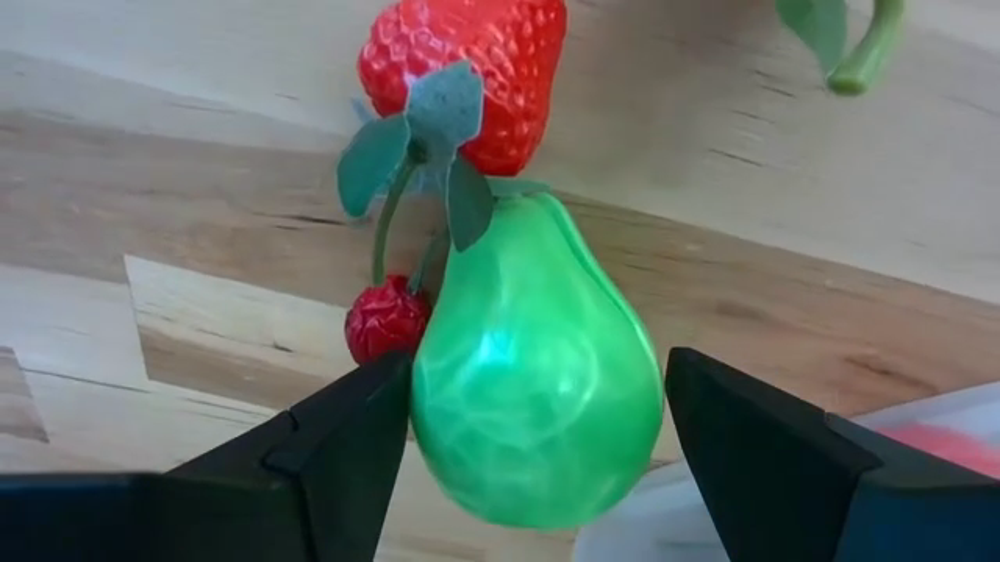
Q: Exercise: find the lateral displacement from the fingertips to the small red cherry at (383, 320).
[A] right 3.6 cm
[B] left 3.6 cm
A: B
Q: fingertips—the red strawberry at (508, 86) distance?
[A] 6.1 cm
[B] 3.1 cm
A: A
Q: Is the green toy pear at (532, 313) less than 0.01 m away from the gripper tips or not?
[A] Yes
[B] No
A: B
